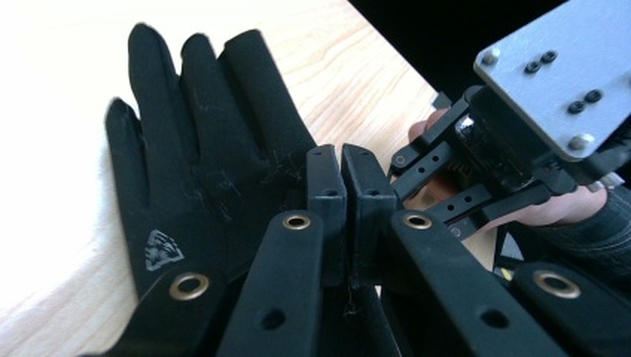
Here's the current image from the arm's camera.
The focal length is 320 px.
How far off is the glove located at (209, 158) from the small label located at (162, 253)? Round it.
Around 6 centimetres
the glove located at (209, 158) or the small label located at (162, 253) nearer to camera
The small label
